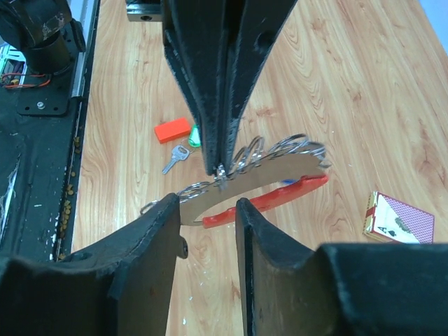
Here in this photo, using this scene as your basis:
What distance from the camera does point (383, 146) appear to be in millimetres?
508

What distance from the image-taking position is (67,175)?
0.41 meters

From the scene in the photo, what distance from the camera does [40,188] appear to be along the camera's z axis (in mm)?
398

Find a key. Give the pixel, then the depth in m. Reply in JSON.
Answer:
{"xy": [175, 158], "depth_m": 0.442}

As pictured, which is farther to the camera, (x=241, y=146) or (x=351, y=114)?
(x=351, y=114)

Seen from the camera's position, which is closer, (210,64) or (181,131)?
(210,64)

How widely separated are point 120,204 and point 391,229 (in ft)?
1.24

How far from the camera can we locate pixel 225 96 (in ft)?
0.44

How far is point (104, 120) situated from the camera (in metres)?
0.46

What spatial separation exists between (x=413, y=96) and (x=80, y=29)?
0.61 meters

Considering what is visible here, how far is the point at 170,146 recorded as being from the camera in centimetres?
45.2

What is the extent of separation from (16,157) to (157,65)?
26.1 cm

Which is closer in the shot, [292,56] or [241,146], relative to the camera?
[241,146]

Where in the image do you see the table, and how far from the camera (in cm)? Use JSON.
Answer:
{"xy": [359, 84], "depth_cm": 56.2}

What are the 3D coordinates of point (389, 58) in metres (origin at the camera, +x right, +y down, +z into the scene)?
(0.333, -0.221, 0.604)

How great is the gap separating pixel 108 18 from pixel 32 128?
0.26 m

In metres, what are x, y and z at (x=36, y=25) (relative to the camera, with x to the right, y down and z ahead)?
(-0.236, -0.180, 0.370)

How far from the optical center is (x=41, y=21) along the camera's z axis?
0.37 m

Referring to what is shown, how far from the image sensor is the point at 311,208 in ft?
1.45
